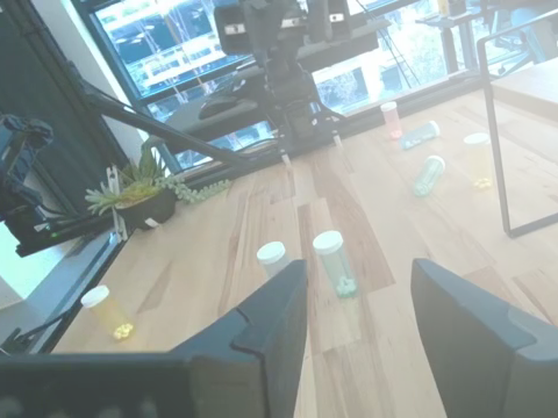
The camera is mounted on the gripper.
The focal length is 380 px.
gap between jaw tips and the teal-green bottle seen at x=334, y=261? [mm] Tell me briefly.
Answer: I'd put it at 228mm.
